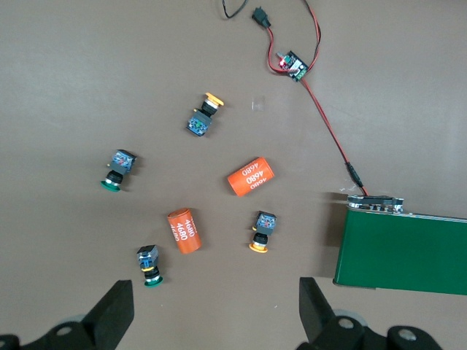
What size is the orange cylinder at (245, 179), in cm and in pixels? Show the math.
True size ≈ 8.1 cm
Opposite edges: (232, 188), (268, 165)
Apparent size = √((268 - 232)² + (188 - 165)²) = 43 px
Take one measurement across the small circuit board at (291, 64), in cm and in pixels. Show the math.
True size ≈ 6.4 cm
Opposite edges: (279, 52), (303, 75)
Apparent size = √((303 - 279)² + (75 - 52)²) = 33 px
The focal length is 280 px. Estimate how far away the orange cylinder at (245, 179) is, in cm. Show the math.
Distance from the camera = focal length × true size / apparent size = 280 × 8.1 / 43 = 52.7 cm
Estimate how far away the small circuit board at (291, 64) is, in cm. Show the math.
Distance from the camera = focal length × true size / apparent size = 280 × 6.4 / 33 = 54.3 cm
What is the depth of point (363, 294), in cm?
62.9
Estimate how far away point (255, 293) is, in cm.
62.0
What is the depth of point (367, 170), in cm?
58.0
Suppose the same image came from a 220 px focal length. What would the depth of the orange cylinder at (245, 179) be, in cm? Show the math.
Distance from the camera = focal length × true size / apparent size = 220 × 8.1 / 43 = 41.4 cm
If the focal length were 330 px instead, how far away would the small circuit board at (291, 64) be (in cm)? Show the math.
Distance from the camera = focal length × true size / apparent size = 330 × 6.4 / 33 = 64.0 cm
